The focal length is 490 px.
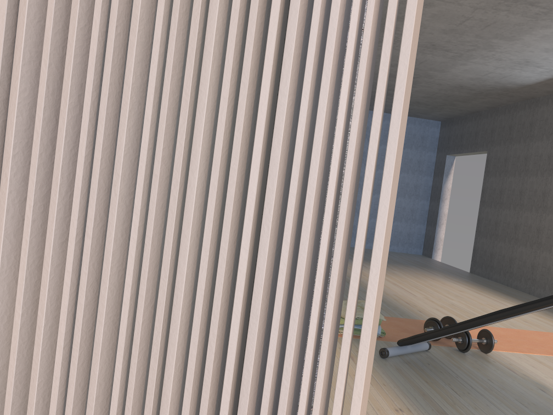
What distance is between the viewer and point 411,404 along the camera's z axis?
2.49 m

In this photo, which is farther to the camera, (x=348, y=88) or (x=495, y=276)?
(x=495, y=276)

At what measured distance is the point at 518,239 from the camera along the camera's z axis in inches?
277

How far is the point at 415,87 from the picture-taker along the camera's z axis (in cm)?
734

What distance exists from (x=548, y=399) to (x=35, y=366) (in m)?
2.98

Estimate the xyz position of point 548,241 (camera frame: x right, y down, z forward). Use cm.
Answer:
(358, 45, 639)

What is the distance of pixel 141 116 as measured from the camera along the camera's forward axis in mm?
723

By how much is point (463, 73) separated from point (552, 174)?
182cm

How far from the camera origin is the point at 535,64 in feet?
18.1

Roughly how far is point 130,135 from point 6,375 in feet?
1.31

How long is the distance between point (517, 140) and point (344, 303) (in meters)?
5.03

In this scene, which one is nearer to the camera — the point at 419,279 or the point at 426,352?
the point at 426,352

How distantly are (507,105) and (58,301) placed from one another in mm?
8222

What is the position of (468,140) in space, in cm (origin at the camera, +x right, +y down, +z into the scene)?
(346, -121, 878)

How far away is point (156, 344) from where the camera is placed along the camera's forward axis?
28.4 inches

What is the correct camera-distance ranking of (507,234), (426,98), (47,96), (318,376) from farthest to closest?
(426,98) > (507,234) > (318,376) > (47,96)

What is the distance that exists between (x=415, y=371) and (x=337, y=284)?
2.51m

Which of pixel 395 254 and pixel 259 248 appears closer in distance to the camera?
pixel 259 248

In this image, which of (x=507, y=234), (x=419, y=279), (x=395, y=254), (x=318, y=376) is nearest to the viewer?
(x=318, y=376)

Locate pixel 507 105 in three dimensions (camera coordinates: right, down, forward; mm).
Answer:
(3658, -1610, 7696)

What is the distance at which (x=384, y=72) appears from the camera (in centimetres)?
74

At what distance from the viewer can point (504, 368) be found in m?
3.27

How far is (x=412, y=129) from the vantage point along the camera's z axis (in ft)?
32.4
